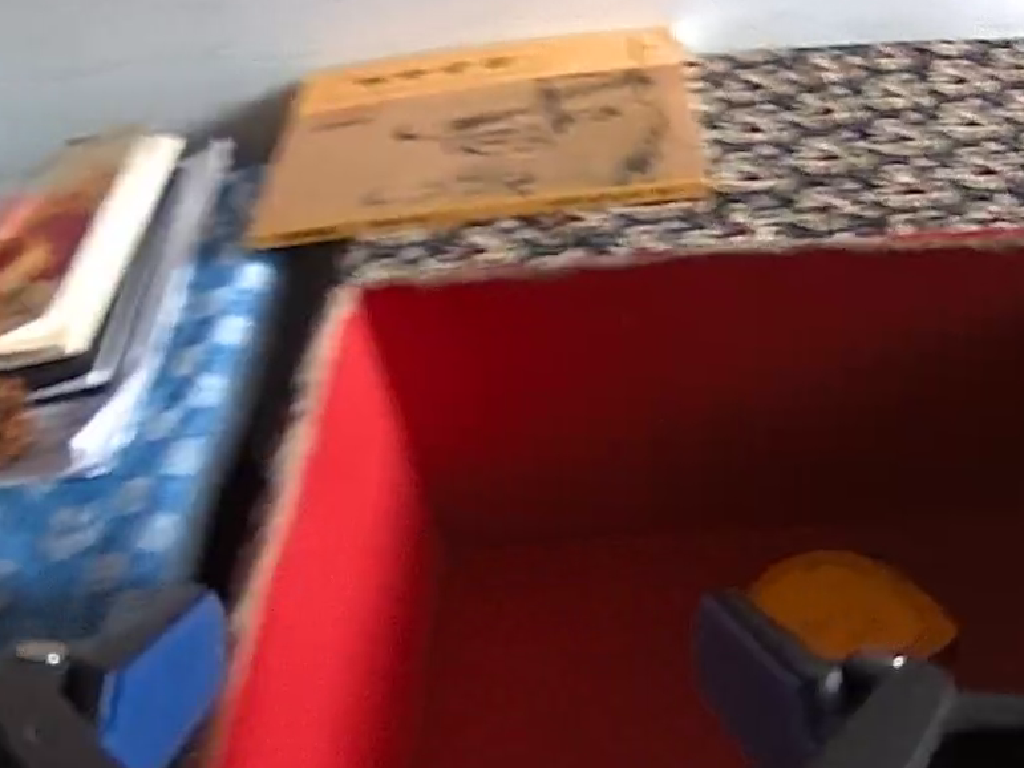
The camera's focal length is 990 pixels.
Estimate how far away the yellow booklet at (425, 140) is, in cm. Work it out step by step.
Real size ~ 25.9 cm
Opposite edges: (270, 158), (697, 109)
Size in pixels = sqrt((697 - 270)**2 + (158 - 109)**2) = 430 px
Depth = focal length * real size / size in pixels = 990 * 25.9 / 430 = 59.6 cm
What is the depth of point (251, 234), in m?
0.544
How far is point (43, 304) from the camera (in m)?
0.507
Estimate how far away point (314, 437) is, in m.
0.249
